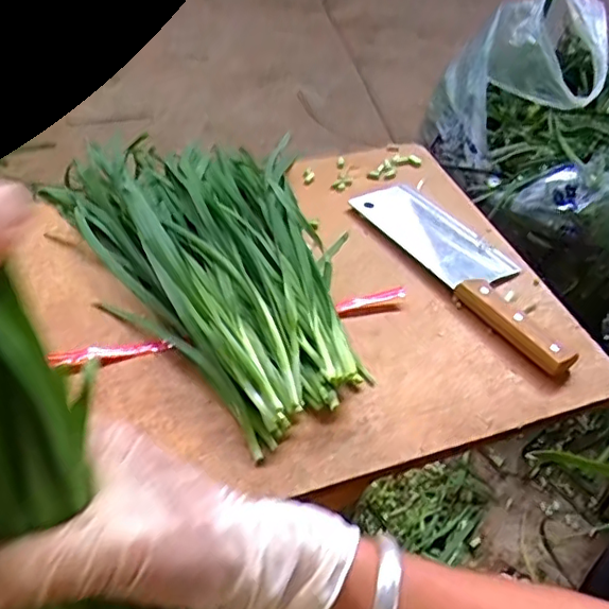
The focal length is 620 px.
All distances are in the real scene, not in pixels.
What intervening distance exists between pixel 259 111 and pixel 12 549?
161.3 cm

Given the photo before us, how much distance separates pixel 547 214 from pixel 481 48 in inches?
13.32

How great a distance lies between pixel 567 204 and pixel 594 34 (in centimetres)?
49.2

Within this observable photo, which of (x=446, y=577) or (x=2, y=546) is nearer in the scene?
(x=2, y=546)

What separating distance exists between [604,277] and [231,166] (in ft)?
1.860

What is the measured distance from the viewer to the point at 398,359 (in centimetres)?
52.9

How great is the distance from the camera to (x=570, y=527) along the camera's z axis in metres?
0.848

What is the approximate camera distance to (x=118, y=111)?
1.614 m

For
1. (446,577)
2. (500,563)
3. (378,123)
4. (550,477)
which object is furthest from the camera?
(378,123)

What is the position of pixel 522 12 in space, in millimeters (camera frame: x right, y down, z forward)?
(375, -502, 1065)

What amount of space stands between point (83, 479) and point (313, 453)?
0.242 meters

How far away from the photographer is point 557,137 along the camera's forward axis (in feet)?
3.300

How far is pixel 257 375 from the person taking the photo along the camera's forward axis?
45.3 cm

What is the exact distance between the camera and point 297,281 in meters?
0.545

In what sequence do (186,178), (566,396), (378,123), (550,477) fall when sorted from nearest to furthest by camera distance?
(566,396)
(186,178)
(550,477)
(378,123)

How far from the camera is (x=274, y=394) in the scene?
0.444 meters

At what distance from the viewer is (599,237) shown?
874mm

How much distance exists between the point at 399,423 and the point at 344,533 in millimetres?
225

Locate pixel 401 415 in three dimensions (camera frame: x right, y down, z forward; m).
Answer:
(0.077, 0.087, 0.489)

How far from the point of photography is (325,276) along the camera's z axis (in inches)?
22.41

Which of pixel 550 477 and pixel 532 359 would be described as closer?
pixel 532 359

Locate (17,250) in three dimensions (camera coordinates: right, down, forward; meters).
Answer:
(-0.285, -0.053, 0.614)

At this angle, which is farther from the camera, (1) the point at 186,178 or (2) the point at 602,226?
(2) the point at 602,226
